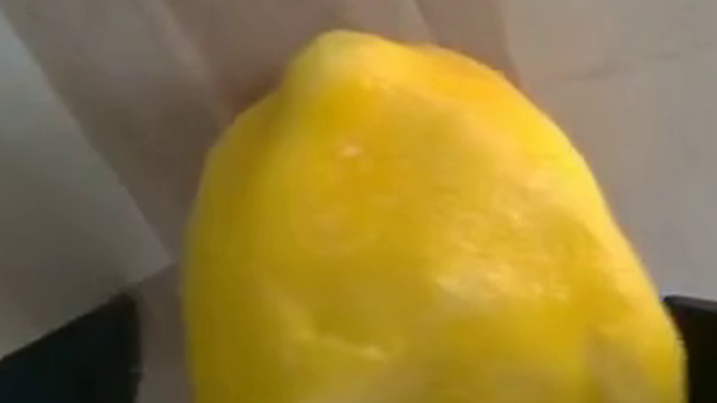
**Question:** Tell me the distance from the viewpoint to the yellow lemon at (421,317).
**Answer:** 74 mm, roughly.

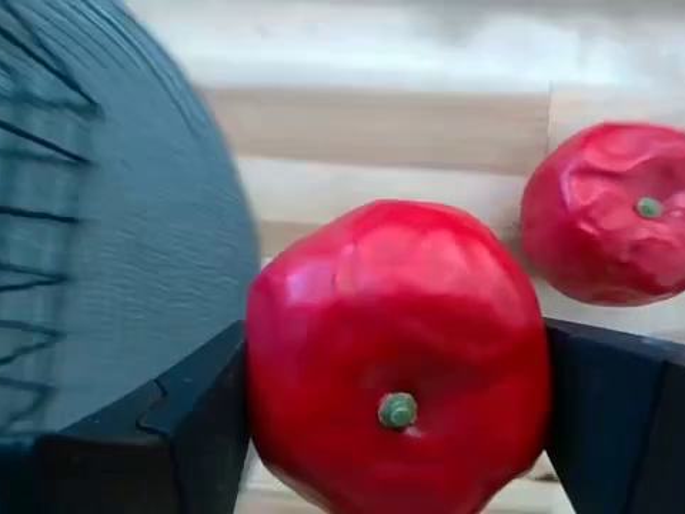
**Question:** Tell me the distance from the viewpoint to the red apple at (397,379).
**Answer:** 79 mm, roughly.

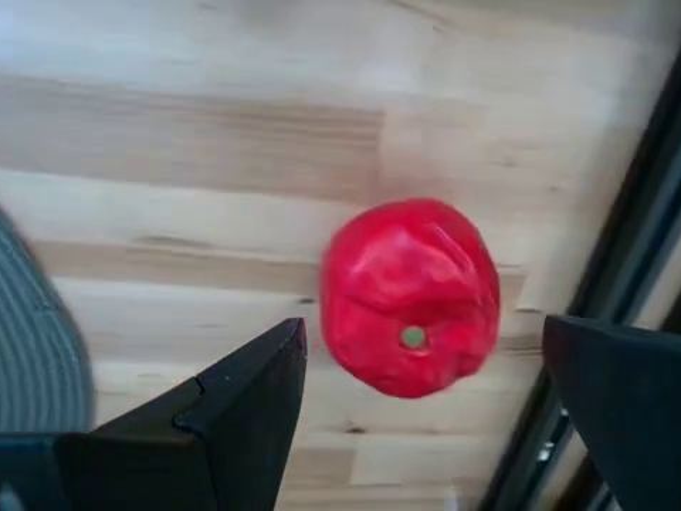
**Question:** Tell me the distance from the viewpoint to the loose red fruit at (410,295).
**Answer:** 134 mm, roughly.

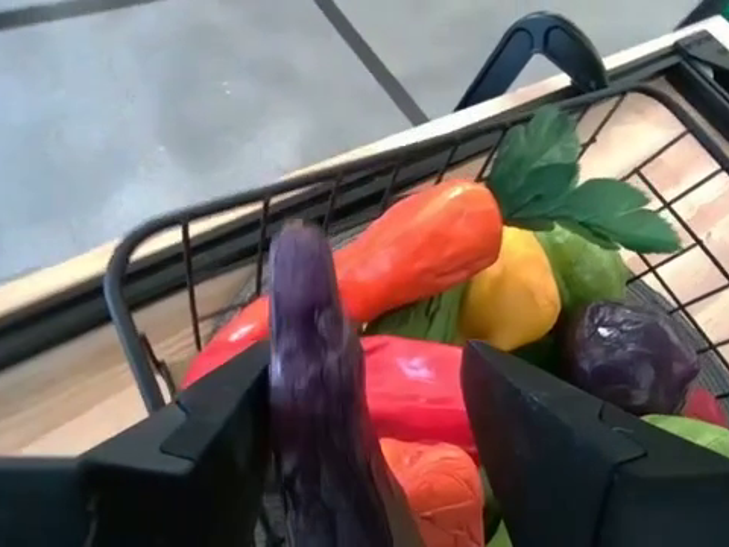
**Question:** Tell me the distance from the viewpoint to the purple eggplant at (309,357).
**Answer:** 83 mm, roughly.

